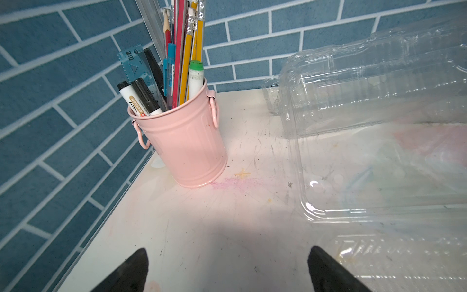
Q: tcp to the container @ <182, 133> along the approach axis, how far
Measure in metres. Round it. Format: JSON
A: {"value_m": 0.11}
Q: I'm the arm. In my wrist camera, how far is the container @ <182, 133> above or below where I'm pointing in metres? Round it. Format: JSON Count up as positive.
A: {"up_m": 0.03}
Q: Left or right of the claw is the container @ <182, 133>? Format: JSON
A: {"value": "left"}
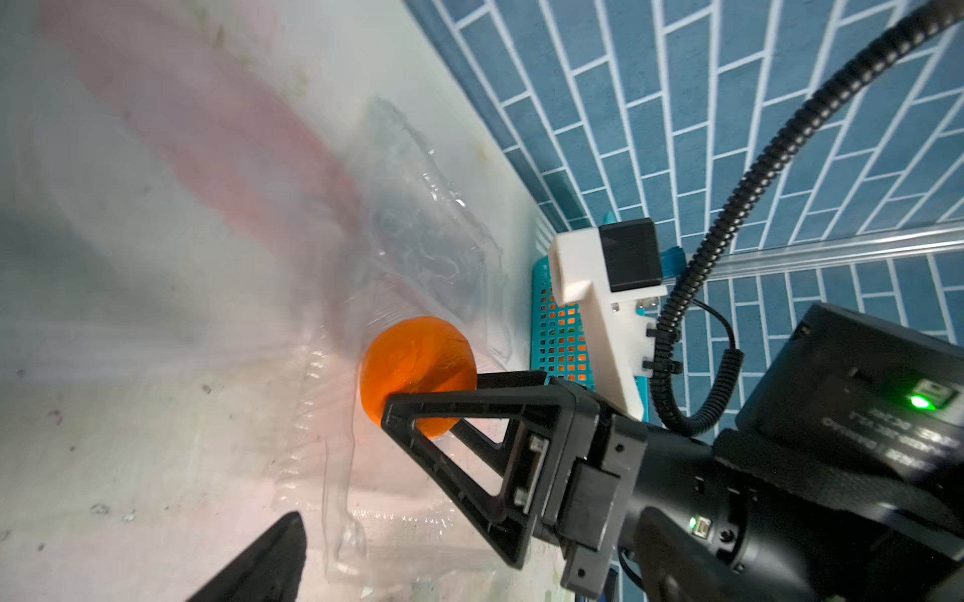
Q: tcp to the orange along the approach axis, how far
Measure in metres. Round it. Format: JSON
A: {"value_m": 0.07}
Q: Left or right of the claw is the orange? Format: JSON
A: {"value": "left"}
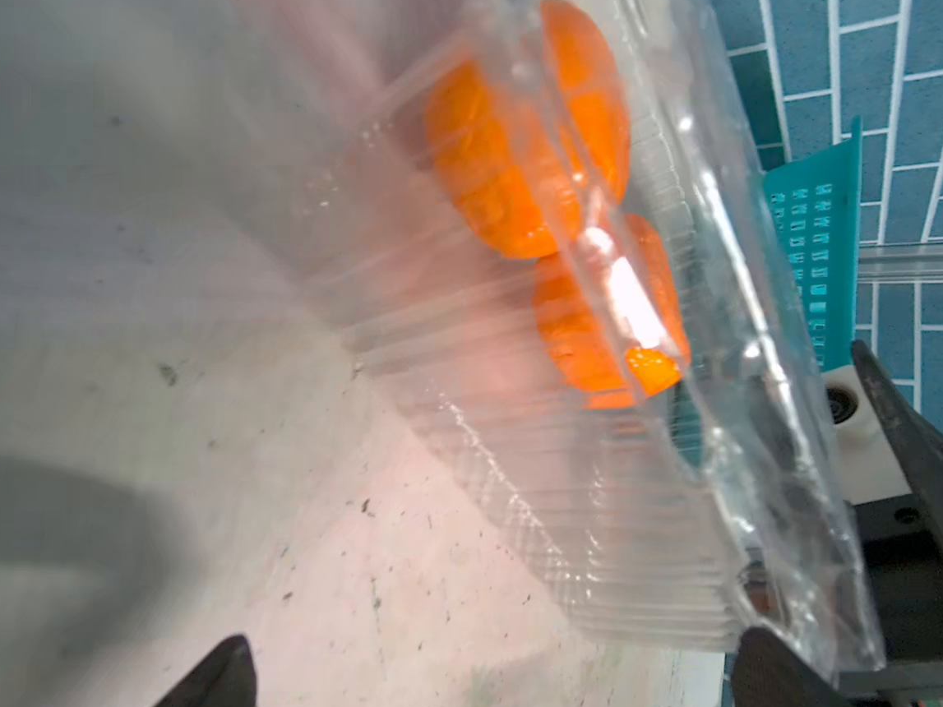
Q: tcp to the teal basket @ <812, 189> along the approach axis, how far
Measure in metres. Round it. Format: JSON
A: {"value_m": 0.31}
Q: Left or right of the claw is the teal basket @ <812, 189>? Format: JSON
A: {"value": "right"}
